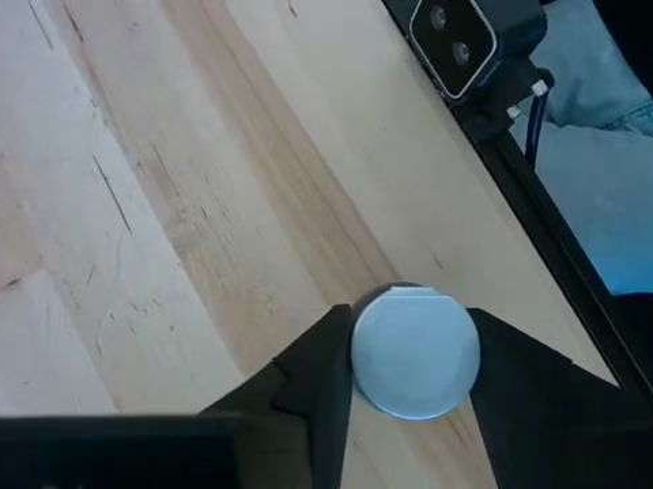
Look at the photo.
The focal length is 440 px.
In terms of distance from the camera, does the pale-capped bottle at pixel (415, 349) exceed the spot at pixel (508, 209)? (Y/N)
N.

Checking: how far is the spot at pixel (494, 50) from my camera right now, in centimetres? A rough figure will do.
Approx. 16 centimetres.

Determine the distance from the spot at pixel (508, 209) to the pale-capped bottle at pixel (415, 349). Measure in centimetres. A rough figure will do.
Approx. 14 centimetres.

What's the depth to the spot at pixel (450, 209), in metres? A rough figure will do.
Approx. 0.20 metres.

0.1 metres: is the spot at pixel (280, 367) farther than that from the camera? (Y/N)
N.

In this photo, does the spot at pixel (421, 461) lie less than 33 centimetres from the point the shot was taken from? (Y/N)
Y.

